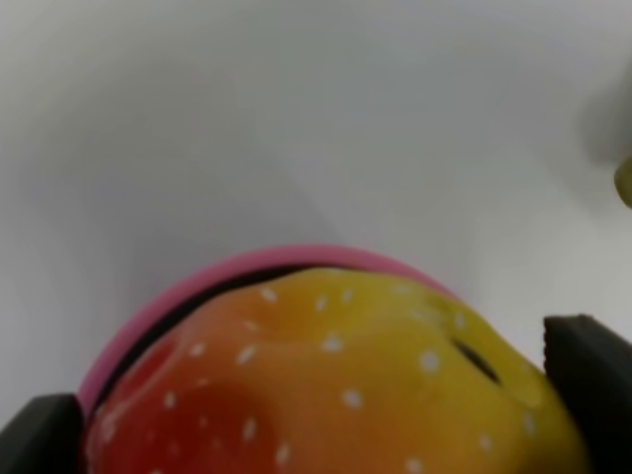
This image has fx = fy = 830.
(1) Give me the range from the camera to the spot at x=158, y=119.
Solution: About 20.1 centimetres.
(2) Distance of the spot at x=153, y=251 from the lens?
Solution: Maybe 19.8 centimetres.
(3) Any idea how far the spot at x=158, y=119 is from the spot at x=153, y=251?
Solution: Roughly 3.1 centimetres in a straight line.
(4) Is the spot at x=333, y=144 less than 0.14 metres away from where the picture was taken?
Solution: No.
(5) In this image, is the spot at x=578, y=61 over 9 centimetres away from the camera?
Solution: Yes.
